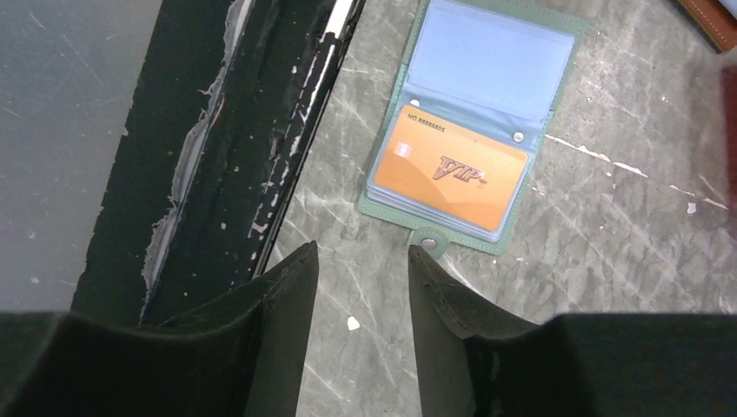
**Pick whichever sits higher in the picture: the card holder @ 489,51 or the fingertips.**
The card holder @ 489,51 is higher in the picture.

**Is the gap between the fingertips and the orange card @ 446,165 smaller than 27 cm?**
Yes

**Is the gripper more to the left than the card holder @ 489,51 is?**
Yes

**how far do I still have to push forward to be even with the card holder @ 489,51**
14.7 cm along the approach axis.

